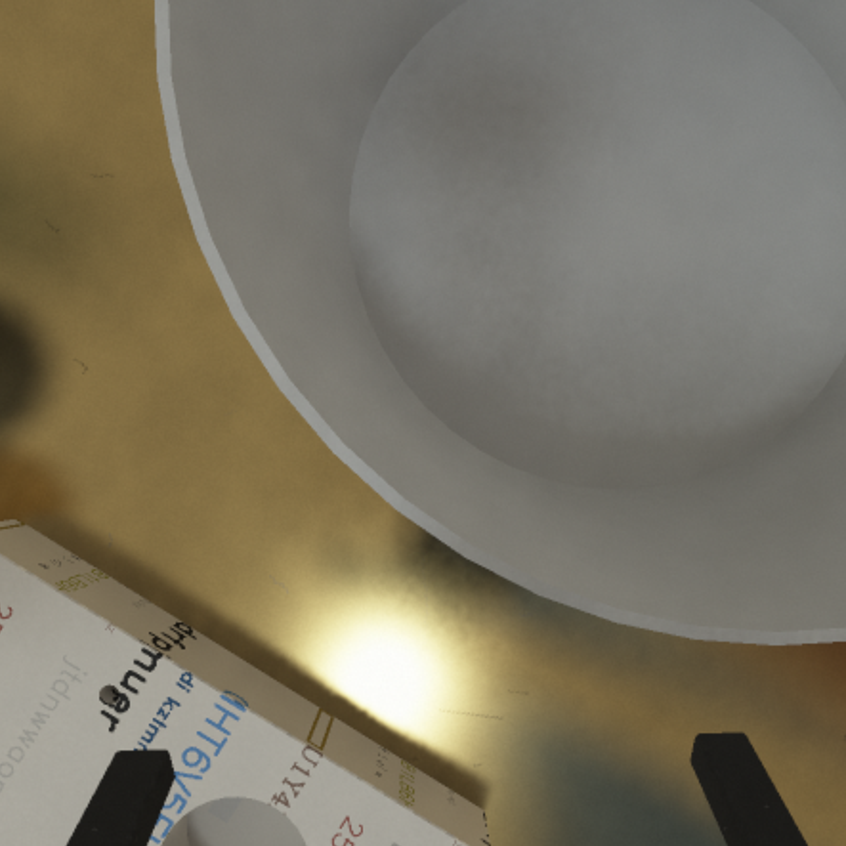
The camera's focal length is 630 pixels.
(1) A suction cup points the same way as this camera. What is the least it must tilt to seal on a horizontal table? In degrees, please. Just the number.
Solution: 3
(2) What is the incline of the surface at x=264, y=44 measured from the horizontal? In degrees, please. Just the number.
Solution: 79
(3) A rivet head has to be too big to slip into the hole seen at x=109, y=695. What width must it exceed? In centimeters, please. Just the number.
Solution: 0.6
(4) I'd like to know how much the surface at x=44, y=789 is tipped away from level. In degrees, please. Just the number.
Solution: 0
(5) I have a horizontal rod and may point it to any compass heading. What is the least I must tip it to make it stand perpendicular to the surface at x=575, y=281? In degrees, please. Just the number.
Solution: 90
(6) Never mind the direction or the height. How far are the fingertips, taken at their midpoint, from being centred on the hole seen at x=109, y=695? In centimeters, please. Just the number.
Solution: 9.7
